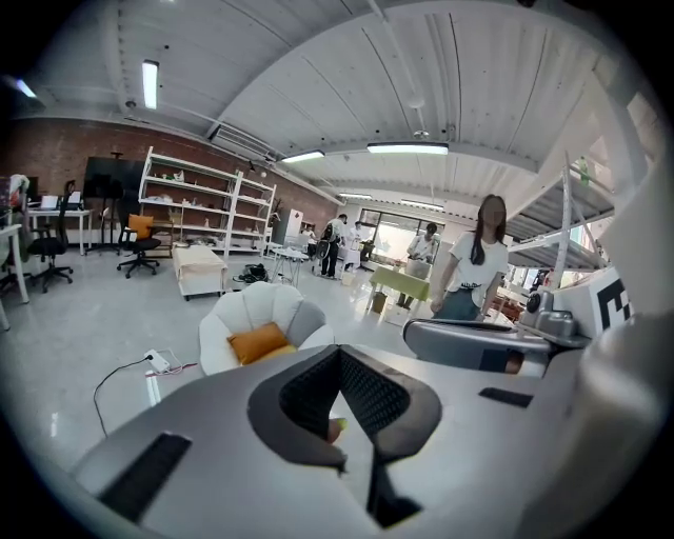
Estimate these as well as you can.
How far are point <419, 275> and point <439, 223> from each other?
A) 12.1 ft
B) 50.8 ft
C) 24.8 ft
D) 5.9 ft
A
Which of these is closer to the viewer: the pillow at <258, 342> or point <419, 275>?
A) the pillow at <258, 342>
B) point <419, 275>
A
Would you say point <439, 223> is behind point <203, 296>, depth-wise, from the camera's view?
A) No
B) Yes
B
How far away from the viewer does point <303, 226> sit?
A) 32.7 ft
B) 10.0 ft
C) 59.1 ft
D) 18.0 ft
D
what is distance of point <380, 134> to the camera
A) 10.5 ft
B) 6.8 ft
B
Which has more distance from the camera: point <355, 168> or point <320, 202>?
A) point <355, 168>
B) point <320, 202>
B
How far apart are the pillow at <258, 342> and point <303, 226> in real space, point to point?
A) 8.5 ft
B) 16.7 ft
B
